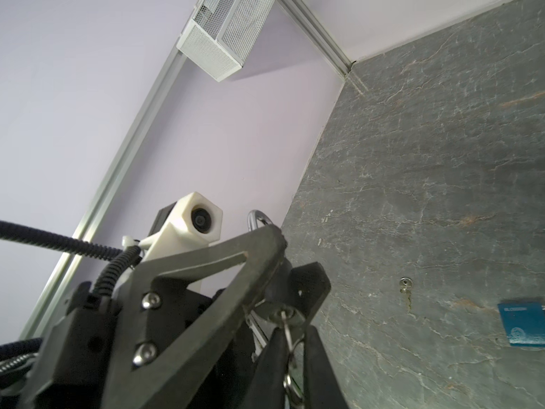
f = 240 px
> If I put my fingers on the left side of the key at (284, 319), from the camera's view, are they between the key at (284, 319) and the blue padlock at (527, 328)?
no
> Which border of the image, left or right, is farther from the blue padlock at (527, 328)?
left
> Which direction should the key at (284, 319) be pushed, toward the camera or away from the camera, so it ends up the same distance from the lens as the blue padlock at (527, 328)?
away from the camera
